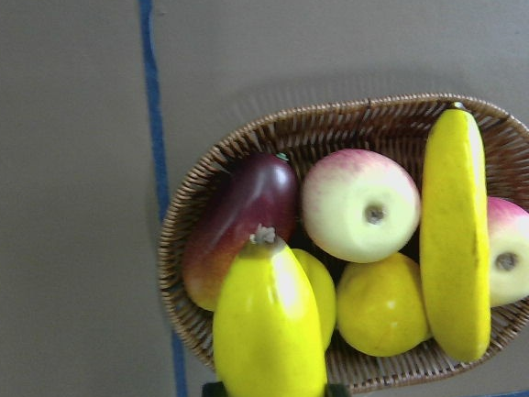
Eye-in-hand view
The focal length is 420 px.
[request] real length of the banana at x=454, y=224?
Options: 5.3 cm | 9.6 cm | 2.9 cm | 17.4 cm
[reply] 17.4 cm
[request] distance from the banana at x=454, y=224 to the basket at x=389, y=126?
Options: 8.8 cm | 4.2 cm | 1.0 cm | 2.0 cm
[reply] 8.8 cm
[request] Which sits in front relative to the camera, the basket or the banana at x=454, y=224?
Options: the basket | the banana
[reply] the banana
